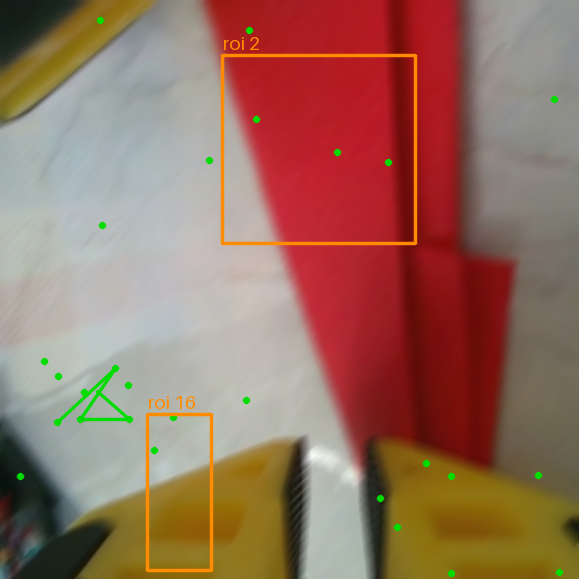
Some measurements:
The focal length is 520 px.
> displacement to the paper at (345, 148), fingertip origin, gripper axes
Head 0.002 m right, 0.051 m up and 0.023 m forward.
